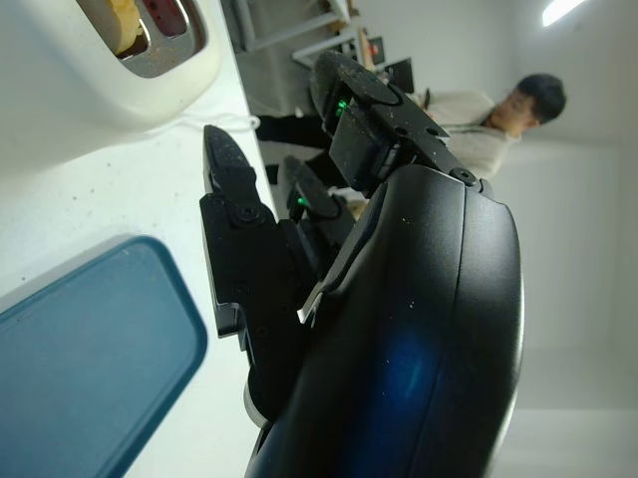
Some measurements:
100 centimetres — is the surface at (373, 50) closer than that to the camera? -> no
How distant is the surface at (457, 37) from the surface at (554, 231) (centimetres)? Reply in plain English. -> Measured in 3D, the distance from the surface at (554, 231) to the surface at (457, 37) is 221.8 centimetres.
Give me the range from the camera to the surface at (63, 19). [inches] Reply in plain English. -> The camera is separated from the surface at (63, 19) by 3.7 inches.
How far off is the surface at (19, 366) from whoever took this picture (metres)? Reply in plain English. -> The surface at (19, 366) sits 0.188 metres from the camera.
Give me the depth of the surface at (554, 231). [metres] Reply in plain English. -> The surface at (554, 231) lies at roughly 3.010 metres from the camera.
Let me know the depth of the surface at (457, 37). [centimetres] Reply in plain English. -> The camera sees the surface at (457, 37) at a depth of 303.9 centimetres.
